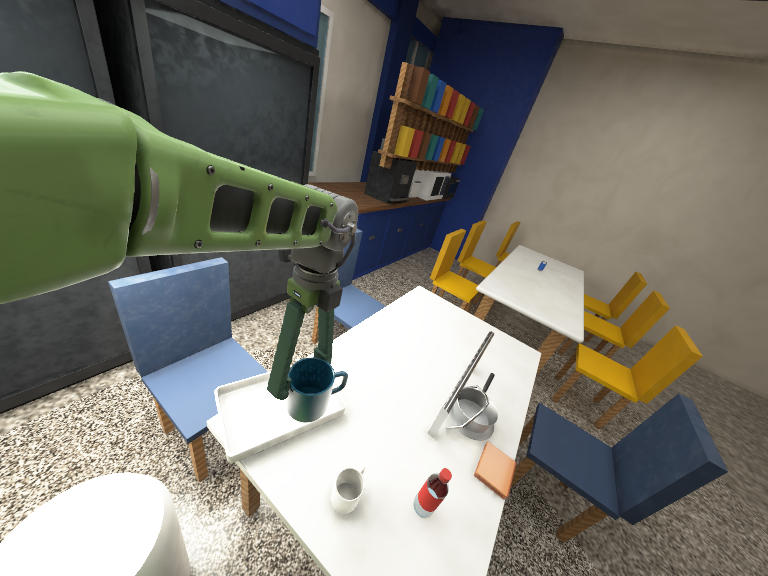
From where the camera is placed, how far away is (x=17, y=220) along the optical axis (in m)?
0.098

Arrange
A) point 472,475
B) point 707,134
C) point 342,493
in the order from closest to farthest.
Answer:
1. point 342,493
2. point 472,475
3. point 707,134

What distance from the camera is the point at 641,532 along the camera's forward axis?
1724 mm

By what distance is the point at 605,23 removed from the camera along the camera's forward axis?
2.957 metres

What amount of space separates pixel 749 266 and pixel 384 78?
5031mm

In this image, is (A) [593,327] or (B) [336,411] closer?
(B) [336,411]

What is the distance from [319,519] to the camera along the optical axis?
2.631 ft

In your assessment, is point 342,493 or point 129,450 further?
point 129,450

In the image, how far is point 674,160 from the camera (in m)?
3.328

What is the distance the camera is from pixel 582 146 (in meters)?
3.762

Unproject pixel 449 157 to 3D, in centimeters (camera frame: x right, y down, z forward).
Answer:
(90.9, -181.1, 379.0)

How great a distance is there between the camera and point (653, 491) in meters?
1.215

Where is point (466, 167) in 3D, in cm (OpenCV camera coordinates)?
(132.2, -193.1, 437.5)

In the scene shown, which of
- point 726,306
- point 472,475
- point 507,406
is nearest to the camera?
point 472,475

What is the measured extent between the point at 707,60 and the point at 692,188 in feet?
4.376

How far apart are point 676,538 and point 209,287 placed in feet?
10.510

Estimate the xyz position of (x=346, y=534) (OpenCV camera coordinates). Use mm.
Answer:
(-108, 712, 789)

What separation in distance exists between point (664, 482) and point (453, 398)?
1077 mm

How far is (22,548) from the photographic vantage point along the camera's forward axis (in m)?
0.714

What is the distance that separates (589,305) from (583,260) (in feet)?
3.317

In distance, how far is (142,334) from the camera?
4.005 ft

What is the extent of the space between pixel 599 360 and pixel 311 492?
2684 millimetres
